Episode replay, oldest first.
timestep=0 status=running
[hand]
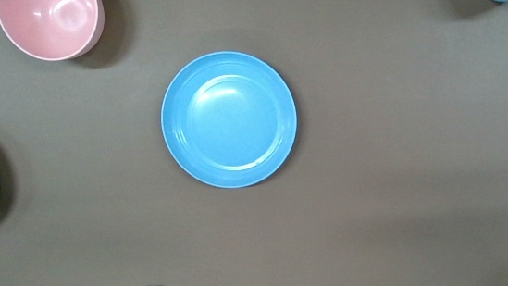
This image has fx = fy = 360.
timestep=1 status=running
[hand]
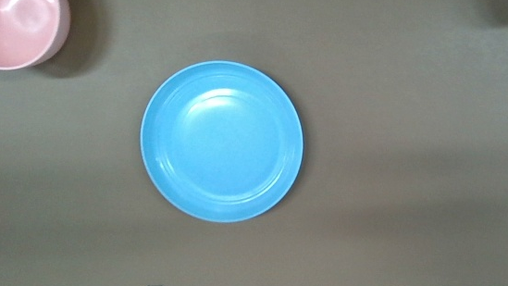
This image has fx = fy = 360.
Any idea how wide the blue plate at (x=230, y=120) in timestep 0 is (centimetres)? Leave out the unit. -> 20.2
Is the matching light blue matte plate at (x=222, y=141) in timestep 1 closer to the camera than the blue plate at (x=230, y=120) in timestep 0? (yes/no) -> Yes.
